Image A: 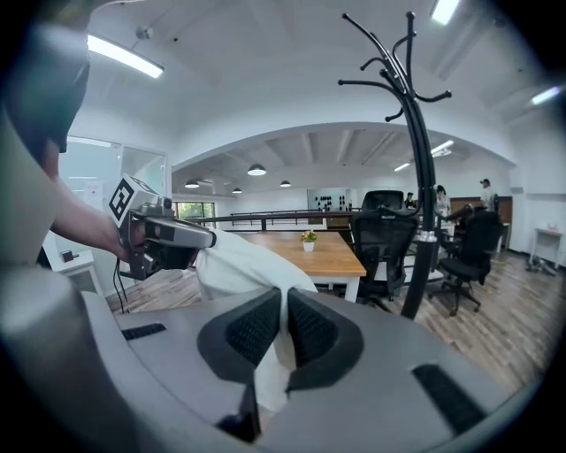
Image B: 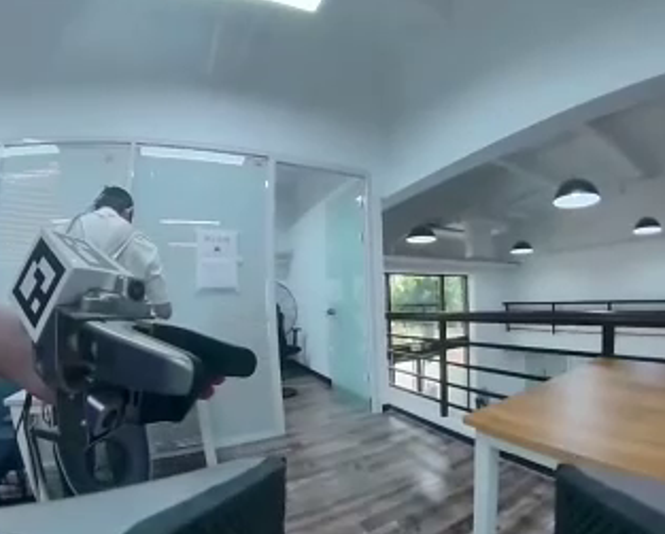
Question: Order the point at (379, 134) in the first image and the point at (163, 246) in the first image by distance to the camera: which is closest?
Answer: the point at (163, 246) in the first image

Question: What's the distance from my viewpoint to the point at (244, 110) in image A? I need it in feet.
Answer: 5.5 feet from the camera.

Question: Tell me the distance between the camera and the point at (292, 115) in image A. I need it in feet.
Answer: It's about 5.0 feet away.

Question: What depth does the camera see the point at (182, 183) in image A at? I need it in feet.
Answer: Approximately 13.9 feet.

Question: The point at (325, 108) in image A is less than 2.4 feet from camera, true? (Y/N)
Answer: N

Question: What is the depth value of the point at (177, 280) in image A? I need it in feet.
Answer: About 5.7 feet.

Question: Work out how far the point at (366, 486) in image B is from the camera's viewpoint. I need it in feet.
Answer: Depth: 5.2 feet.

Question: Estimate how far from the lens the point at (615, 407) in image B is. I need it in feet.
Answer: That's 2.0 feet.

